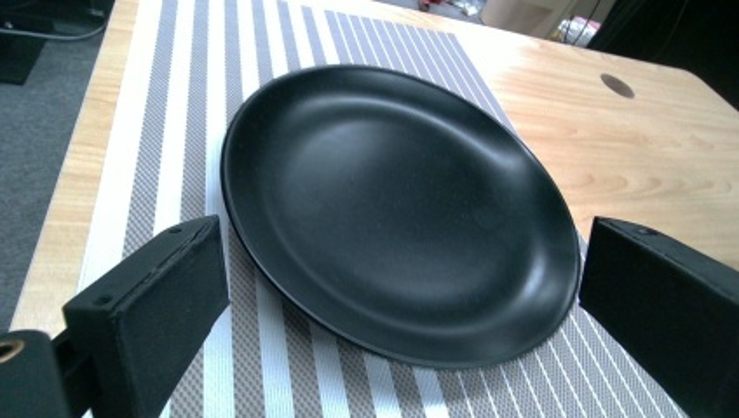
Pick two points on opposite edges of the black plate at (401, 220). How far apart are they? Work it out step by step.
True span ≈ 19.8 cm
Opposite edges: (229, 131), (570, 302)
Span in pixels = √((570 − 229)² + (302 − 131)²) = 381 px
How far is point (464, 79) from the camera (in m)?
0.365
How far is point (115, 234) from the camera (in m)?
0.173
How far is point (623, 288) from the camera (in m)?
0.079
